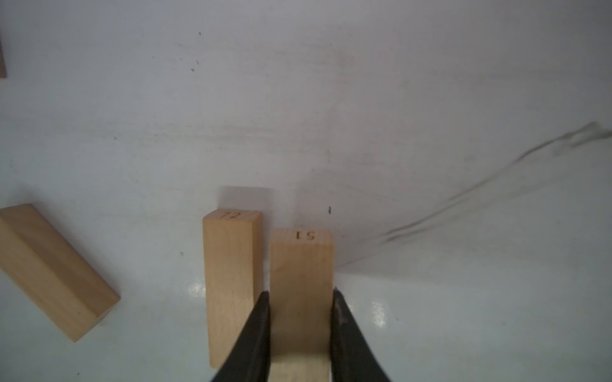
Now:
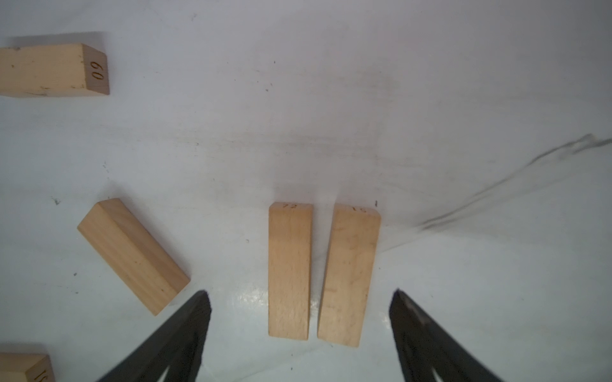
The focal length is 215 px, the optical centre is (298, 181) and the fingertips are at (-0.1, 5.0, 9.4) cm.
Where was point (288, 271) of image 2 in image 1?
[229, 294]
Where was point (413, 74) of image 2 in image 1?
[372, 46]
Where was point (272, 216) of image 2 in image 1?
[206, 229]
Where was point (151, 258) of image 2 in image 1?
[65, 276]
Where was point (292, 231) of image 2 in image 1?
[231, 246]
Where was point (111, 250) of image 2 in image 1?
[16, 267]
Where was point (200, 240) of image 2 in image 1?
[127, 252]
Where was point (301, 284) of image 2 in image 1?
[244, 308]
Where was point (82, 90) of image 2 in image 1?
out of view
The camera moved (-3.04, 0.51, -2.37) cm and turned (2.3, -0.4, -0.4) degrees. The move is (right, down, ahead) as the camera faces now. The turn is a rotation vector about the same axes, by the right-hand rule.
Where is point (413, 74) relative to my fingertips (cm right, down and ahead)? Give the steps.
Same point in image 1: (372, 46)
Lens distortion: small
Corrected for the turn = (372, 46) rotated by (-2.3, 0.4, 0.4) degrees = (373, 58)
Parallax in x = 373 − 413 = -40 px
Pixels from centre = 373 − 298 = 75 px
Depth = (focal length × move right − pixels from centre × move ahead) ÷ parallax = (215 × (-3.04) − 75 × (-2.37)) ÷ (-40) = (-653.6 − (-177.75)) ÷ (-40) = -475.85 ÷ (-40) = 11.9 cm
Right of the camera ≈ 6.4 cm
Down from the camera ≈ -5.6 cm
Offset = (right, down, depth) − fingertips = (6.4, -5.6, 11.9) − (-0.1, 5.0, 9.4) = (6.5, -10.6, 2.5) cm
Is that point where the fingertips would close? no
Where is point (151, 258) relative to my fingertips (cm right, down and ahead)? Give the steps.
Same point in image 1: (65, 276)
Lens distortion: small
Corrected for the turn = (65, 276) rotated by (-2.3, 0.4, 0.4) degrees = (63, 284)
Parallax in x = 63 − 151 = -88 px
Pixels from centre = 63 − 298 = -235 px
Depth = (focal length × move right − pixels from centre × move ahead) ÷ parallax = (215 × (-3.04) − (-235) × (-2.37)) ÷ (-88) = (-653.6 − 556.95) ÷ (-88) = -1210.55 ÷ (-88) = 13.8 cm
Right of the camera ≈ -9.5 cm
Down from the camera ≈ 4.7 cm
Offset = (right, down, depth) − fingertips = (-9.5, 4.7, 13.8) − (-0.1, 5.0, 9.4) = (-9.4, -0.3, 4.4) cm
Is that point where the fingertips would close? no
